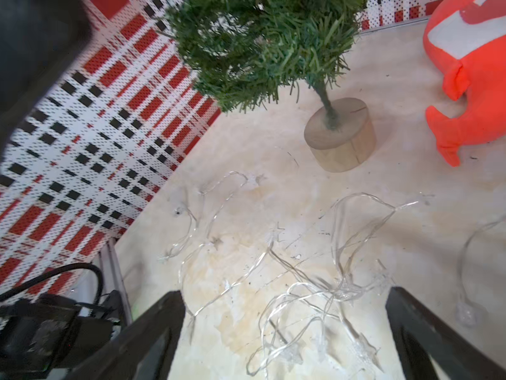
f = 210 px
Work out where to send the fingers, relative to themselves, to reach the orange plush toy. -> right by 213mm, then up by 105mm, then forward by 188mm
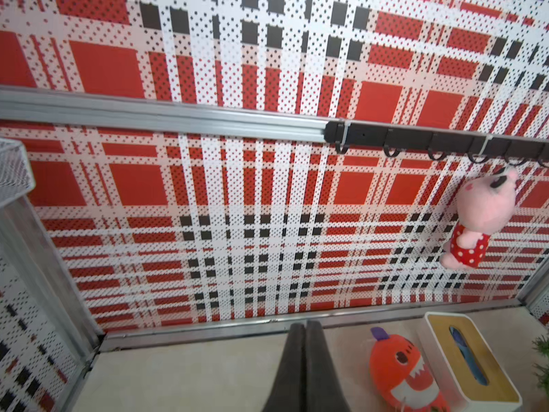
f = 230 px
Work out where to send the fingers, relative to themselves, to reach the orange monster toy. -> right by 178mm, then down by 363mm, then forward by 179mm
